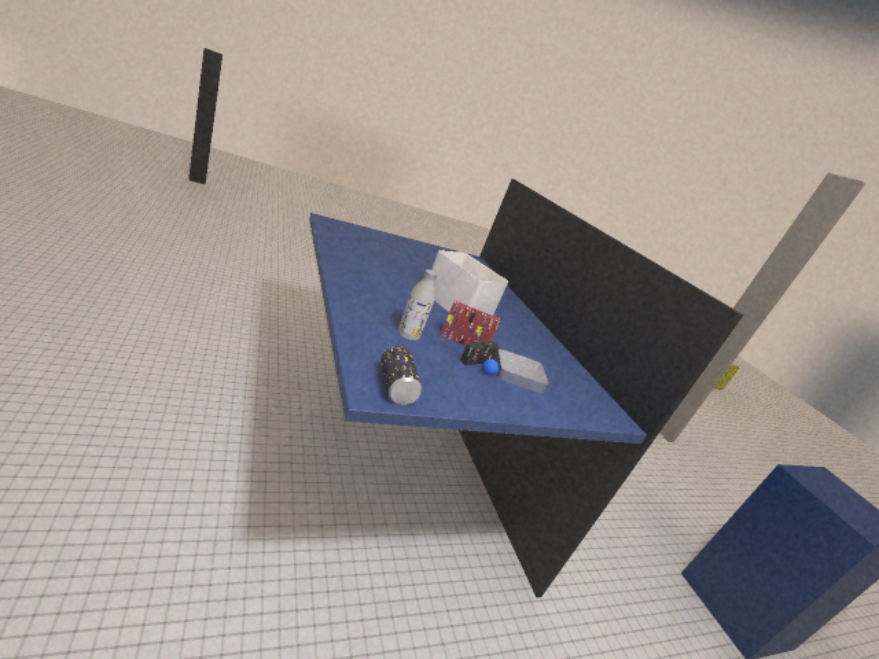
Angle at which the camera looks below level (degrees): 24
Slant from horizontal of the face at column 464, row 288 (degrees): 90
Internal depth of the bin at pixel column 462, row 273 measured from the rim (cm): 13.8
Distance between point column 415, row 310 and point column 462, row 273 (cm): 28.7
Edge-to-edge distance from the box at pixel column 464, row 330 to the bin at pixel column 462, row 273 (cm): 11.5
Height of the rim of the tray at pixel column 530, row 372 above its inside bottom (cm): 2.5
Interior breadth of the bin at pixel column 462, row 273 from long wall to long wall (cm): 13.1
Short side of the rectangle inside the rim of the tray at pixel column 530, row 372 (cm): 10.7
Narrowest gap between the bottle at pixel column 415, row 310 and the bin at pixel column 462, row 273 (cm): 20.6
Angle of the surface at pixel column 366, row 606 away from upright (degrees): 90
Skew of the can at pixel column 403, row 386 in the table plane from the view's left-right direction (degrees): 76
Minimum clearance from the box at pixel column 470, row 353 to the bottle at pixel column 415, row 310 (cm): 11.7
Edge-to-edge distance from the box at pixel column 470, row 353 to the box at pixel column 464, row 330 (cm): 2.0
